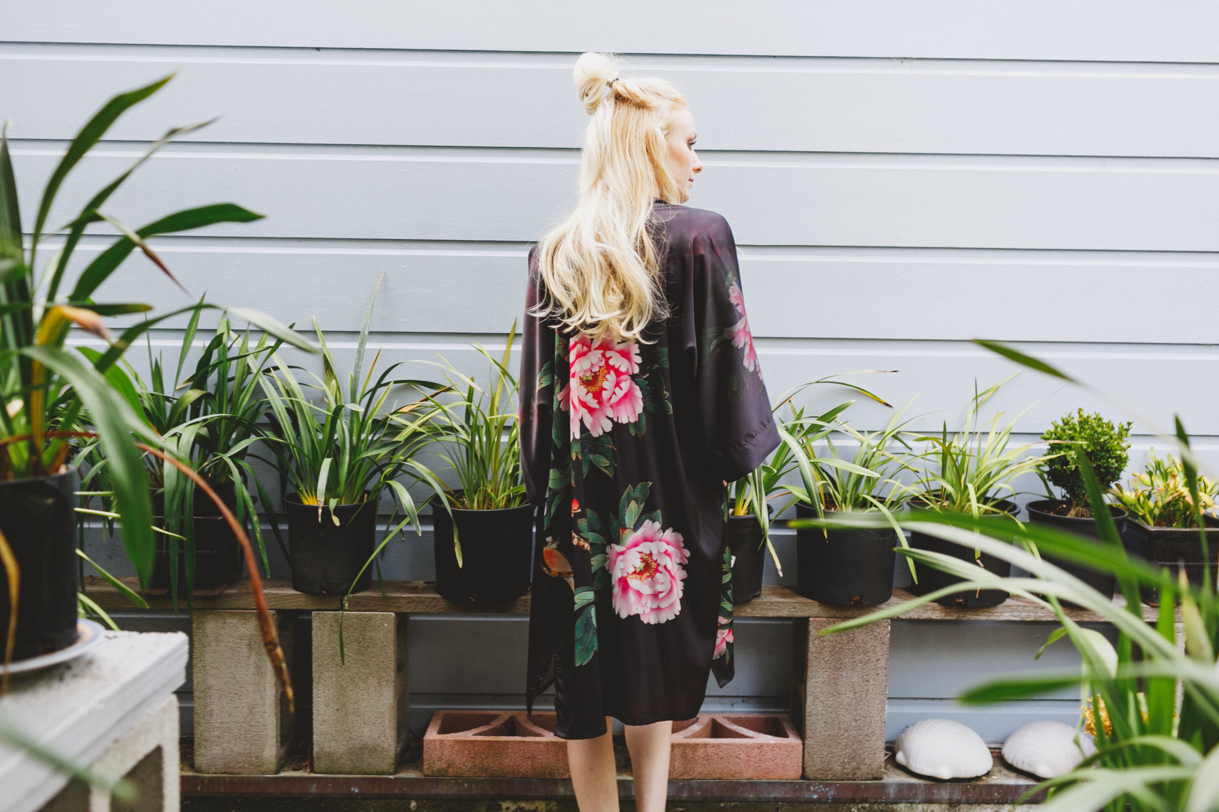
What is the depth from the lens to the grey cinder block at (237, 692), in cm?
167.5
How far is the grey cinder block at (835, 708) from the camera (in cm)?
170.8
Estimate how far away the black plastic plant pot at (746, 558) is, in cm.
166.9
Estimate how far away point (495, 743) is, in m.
1.722
